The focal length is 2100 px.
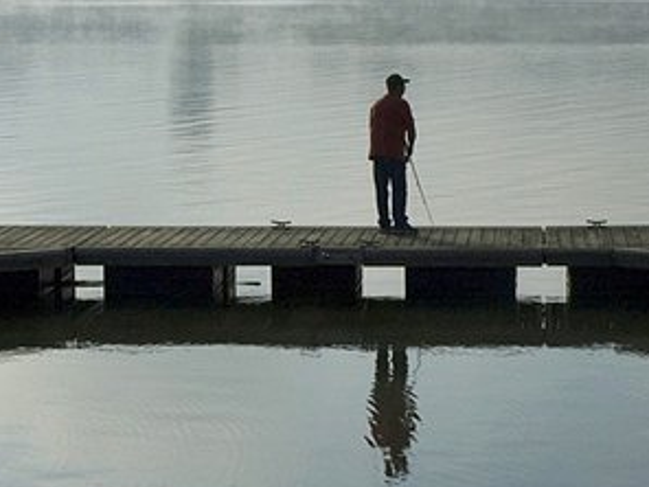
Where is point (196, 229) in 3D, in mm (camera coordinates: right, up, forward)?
(-1360, 153, 22363)

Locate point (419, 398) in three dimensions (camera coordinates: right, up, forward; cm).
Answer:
(79, -128, 1742)

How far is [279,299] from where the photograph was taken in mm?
21580

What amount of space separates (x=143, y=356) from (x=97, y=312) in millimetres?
2127

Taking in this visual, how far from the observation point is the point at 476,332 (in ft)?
65.9

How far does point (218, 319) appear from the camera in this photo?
20.8m

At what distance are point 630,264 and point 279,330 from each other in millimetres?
3491

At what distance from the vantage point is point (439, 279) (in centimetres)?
2144

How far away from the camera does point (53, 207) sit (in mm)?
30752

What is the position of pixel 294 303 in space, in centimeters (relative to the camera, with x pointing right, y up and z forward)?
(-30, -61, 2146)

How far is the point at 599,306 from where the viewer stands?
21.1 meters

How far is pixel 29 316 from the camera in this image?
2097 cm

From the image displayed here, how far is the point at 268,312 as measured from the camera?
69.4 ft

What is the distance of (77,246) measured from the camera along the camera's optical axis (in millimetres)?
21021
